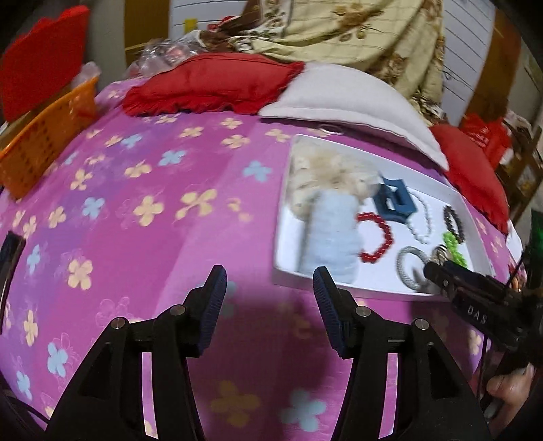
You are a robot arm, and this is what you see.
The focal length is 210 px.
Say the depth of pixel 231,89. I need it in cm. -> Approx. 35.4 cm
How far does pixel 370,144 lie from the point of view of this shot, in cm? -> Approx. 37.0 cm
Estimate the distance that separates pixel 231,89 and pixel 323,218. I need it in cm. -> Approx. 34.3 cm
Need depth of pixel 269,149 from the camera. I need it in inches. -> Approx. 11.7 in
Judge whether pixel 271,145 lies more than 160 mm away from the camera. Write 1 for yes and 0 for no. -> 1
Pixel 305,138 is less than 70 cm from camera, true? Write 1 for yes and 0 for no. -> 1
